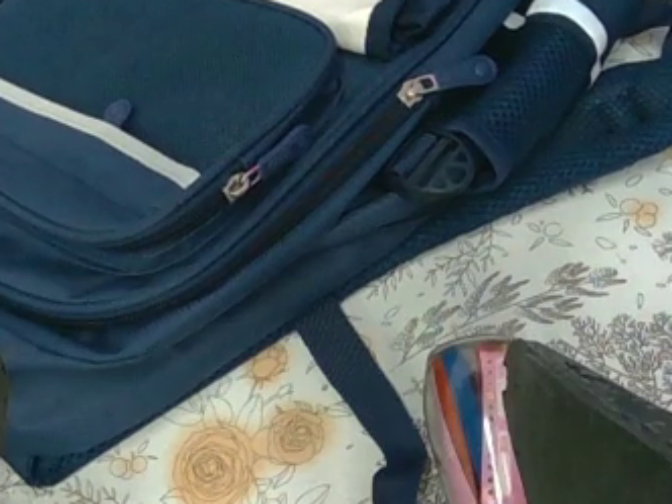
- does point (670, 256) sit closer to the lens than point (162, 237) does
(yes/no)
- no
- please estimate depth for point (193, 424)
- Somewhere near 41.4 centimeters.
- Estimate the distance that separates point (67, 284) and point (120, 320).
- Somewhere around 3.0 centimeters.
- Depth of point (636, 225) minus depth of point (120, 320)?
- Something like 6.8 centimeters.
- How far away from the viewer does point (452, 100) sit?
- It's roughly 38.7 centimeters from the lens.
